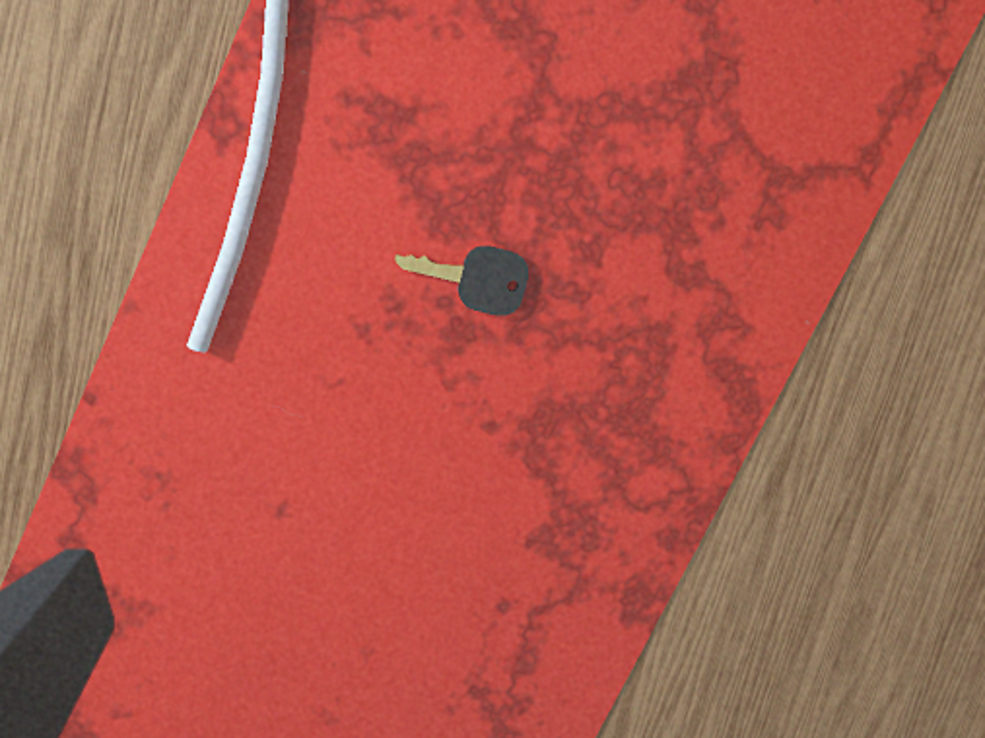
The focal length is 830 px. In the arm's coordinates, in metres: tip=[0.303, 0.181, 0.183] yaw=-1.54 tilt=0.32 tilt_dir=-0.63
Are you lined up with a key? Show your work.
Key: pixel (480, 278)
Going straight down, the gripper lands at: (431, 279)
Error right in the picture ≈ 0.017 m
Error up in the picture ≈ 0.000 m
Picture right, in the arm's axes = (cos(yaw), sin(yaw)) = (cos(-1.54), sin(-1.54)) = (0.031, -1.000)
Picture up, in the arm's axes = (-sin(yaw), cos(yaw)) = (1.000, 0.031)
Move = error right × picture right + error up × picture up = 0.017 × (0.031, -1.000) + 0.000 × (1.000, 0.031) = (0.001, -0.017) m
Goal = tip + move = (0.303, 0.181) + (0.001, -0.017) = (0.304, 0.164) m
Distance to move = √(0.001² + (-0.017)²) = 0.017 m
Lined up (within 0.02 m)? 0.017 < 0.02, so yes
